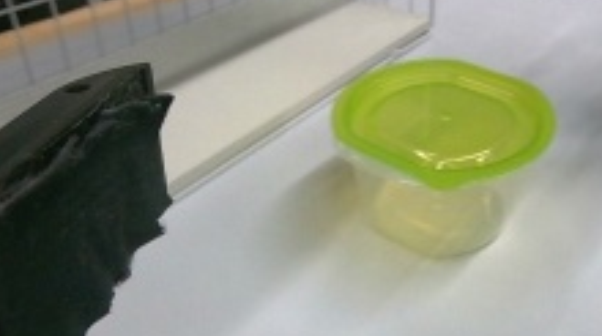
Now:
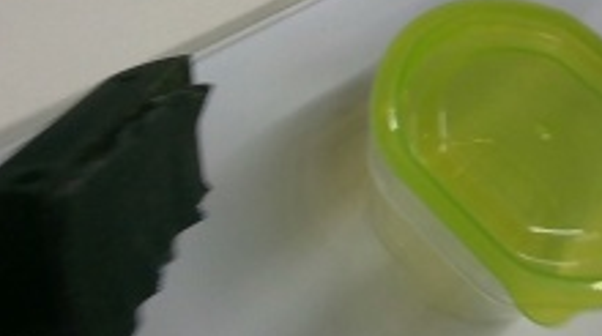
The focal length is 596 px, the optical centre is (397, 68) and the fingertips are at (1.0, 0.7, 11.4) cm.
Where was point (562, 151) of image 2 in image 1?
[458, 123]
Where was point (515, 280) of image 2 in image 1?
[428, 175]
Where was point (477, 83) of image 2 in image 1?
[400, 107]
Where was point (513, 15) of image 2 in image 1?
[414, 68]
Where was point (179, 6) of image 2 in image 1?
[212, 134]
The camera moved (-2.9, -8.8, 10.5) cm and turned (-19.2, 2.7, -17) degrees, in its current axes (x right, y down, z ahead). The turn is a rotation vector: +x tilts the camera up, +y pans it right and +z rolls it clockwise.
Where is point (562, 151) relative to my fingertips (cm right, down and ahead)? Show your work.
Match in image 1: (458, 123)
Lens distortion: small
Without the rotation = (458, 123) rotated by (19.2, -2.7, 17) degrees = (442, -65)
Disparity in y = -65 - 151 = -216 px
Pixels from centre = -65 - 68 = -133 px
Depth = (focal length * move down - pixels from centre * move ahead) / disparity = (596 * (-8.8) - (-133) * 10.5) / (-216) = (-5244.8 - (-1396.5)) / (-216) = -3848.3 / (-216) = 17.8 cm
Right of the camera = (x - centre x) * depth / focal length = (562 - 397) * 17.8 / 596 = 4.9 cm
Down from the camera = (y - centre y) * depth / focal length = (151 - 68) * 17.8 / 596 = 2.5 cm
From the fingertips = (right, down, depth) - fingertips = (4.9, 2.5, 17.8) - (1.0, 0.7, 11.4) = (3.9, 1.8, 6.4) cm
Between the fingers? no
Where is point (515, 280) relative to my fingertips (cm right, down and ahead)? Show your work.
Match in image 1: (428, 175)
Lens distortion: small
Without the rotation = (428, 175) rotated by (19.2, -2.7, 17) degrees = (397, -24)
Disparity in y = -24 - 280 = -304 px
Pixels from centre = -24 - 68 = -92 px
Depth = (focal length * move down - pixels from centre * move ahead) / disparity = (596 * (-8.8) - (-92) * 10.5) / (-304) = (-5244.8 - (-966)) / (-304) = -4278.8 / (-304) = 14.1 cm
Right of the camera = (x - centre x) * depth / focal length = (515 - 397) * 14.1 / 596 = 2.8 cm
Down from the camera = (y - centre y) * depth / focal length = (280 - 68) * 14.1 / 596 = 5.0 cm
From the fingertips = (right, down, depth) - fingertips = (2.8, 5.0, 14.1) - (1.0, 0.7, 11.4) = (1.8, 4.3, 2.7) cm
Between the fingers? no
